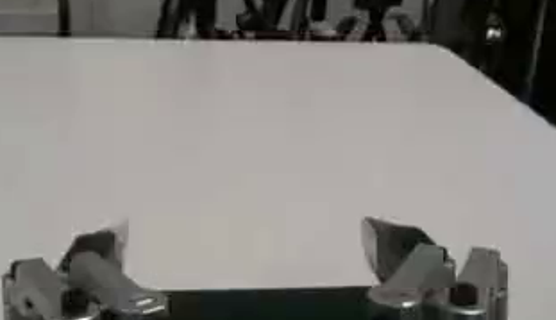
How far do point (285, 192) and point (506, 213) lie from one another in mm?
141

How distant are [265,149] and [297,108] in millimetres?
91

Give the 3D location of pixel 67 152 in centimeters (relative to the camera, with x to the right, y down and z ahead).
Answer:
(-15.4, -0.5, 42.2)

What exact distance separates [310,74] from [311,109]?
95 millimetres

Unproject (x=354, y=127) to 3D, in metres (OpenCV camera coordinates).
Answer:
(0.063, -0.027, 0.498)

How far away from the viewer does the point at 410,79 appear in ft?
2.02

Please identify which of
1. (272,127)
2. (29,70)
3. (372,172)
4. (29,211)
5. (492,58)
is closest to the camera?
(29,211)

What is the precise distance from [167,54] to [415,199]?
351mm

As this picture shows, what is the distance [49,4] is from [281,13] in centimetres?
46.6

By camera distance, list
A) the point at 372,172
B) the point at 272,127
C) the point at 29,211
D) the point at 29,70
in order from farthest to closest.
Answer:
the point at 29,70
the point at 272,127
the point at 372,172
the point at 29,211

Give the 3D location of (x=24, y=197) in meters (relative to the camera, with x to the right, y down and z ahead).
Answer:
(-0.159, 0.024, 0.363)

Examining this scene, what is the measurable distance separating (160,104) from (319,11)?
835 mm

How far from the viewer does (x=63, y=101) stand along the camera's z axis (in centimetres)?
50.3

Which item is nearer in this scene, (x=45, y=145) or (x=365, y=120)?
(x=45, y=145)

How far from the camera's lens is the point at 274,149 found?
0.45m

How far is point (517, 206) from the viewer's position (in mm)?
401

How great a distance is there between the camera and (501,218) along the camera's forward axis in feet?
1.26

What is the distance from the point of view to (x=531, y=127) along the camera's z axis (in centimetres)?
52.3

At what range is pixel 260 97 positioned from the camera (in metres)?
0.54

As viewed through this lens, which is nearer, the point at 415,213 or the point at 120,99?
the point at 415,213

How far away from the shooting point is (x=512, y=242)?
0.36 m

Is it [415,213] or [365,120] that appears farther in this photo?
[365,120]

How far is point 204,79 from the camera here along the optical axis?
22.72 inches
